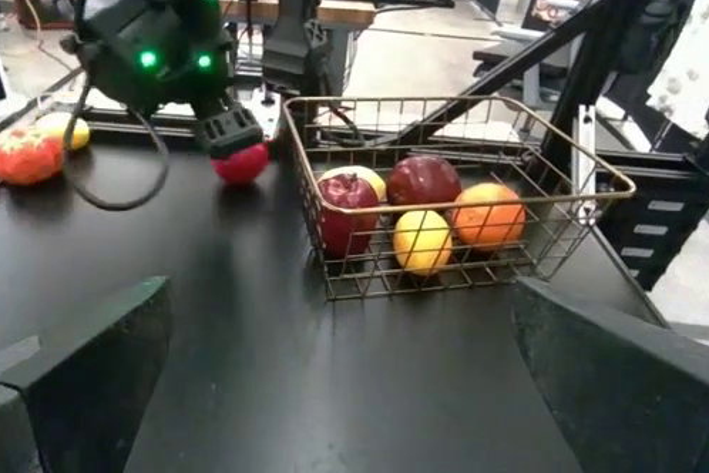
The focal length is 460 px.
- Looking at this frame, how far are the fingertips from the apple at (423, 181)?
- about 40.3 centimeters
